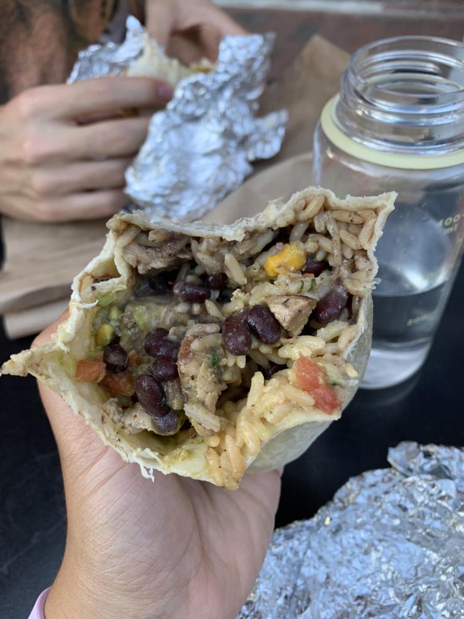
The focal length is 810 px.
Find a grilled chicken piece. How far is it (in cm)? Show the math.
Location: (201, 376)
Endpoints: (201, 324), (202, 435)
Size in pixels = √((202 - 201)² + (435 - 324)²) = 111 px
Real size ≈ 3.3 cm
Depth = focal length · real size / size in pixels = 810 · 3.3 / 111 = 24.1 cm
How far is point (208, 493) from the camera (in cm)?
30.7
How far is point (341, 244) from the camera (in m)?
0.25
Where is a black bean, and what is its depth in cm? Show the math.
Location: (151, 395)
Endpoints: (140, 374), (161, 415)
Size in pixels = √((161 - 140)² + (415 - 374)²) = 46 px
Real size ≈ 1.4 cm
Depth = focal length · real size / size in pixels = 810 · 1.4 / 46 = 24.7 cm
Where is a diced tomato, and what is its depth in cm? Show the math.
Location: (316, 384)
Endpoints: (298, 359), (333, 410)
Size in pixels = √((333 - 298)² + (410 - 359)²) = 62 px
Real size ≈ 1.8 cm
Depth = focal length · real size / size in pixels = 810 · 1.8 / 62 = 23.5 cm
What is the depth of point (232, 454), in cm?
23.7
